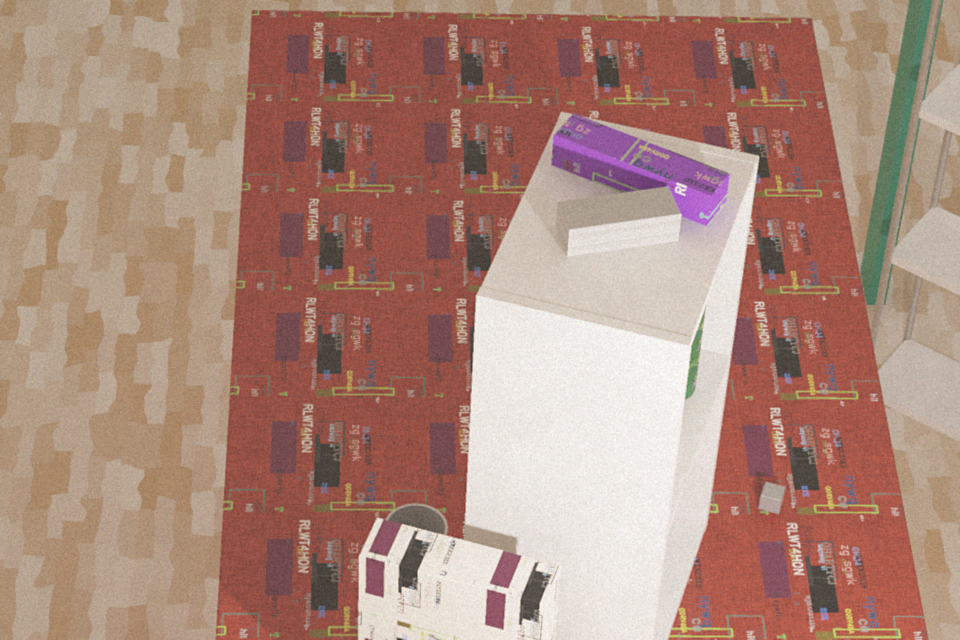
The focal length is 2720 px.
**Question:** Which one is closer up, the block at column 618, row 221 or the cube at column 771, row 497? Answer in a sentence.
**Answer:** The closer one is the block.

**Question:** Let me know the depth of the box at column 639, row 167. Answer in a sentence.
**Answer:** I'd estimate 8.9 ft.

**Question:** depth from camera for the spot at pixel column 943, row 372
Tell me briefly.
**Answer:** 15.4 ft from the camera.

**Question:** Does the spot at pixel column 291, row 248 sit beyond the 4.9 ft mark from the camera? Yes or no?
**Answer:** yes

**Question:** how about the spot at pixel column 158, row 517, is it farther than 27 ft from the camera
Yes or no?
**Answer:** no

**Question:** Say the depth of the spot at pixel column 703, row 473. Answer in a sentence.
**Answer:** I'd say 10.2 ft.

**Question:** Tell me the distance from the viewpoint to the spot at pixel column 611, row 616. Tell me briefly.
**Answer:** 9.5 ft.

**Question:** In three-dimensional space, how far apart are the box at column 639, row 167 and the block at column 618, row 221? Tell me briefly.
**Answer:** Looks like 0.3 ft.

